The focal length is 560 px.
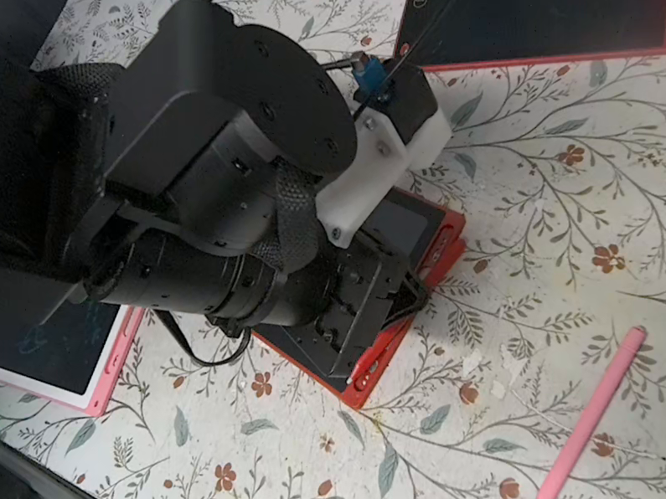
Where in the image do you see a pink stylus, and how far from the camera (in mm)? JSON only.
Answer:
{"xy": [586, 424], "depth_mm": 298}

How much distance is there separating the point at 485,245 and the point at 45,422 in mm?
394

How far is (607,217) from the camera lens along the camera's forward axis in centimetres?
33.8

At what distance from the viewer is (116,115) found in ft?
0.65

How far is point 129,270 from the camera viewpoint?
21.8cm

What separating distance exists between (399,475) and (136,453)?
0.710 feet

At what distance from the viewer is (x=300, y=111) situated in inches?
7.91

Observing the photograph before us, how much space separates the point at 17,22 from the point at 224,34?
0.74m

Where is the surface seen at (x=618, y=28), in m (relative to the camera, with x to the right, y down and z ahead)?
(0.201, -0.144, 0.379)

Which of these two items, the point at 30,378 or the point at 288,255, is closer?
the point at 288,255

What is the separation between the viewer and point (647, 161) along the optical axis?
1.113 ft

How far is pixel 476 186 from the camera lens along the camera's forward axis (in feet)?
1.29

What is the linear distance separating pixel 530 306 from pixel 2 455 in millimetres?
459

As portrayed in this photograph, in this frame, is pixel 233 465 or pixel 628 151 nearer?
pixel 628 151

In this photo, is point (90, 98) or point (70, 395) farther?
point (70, 395)

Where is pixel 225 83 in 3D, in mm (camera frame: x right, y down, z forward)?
(-32, -47, 179)

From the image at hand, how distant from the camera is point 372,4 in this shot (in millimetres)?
512

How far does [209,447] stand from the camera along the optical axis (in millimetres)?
414
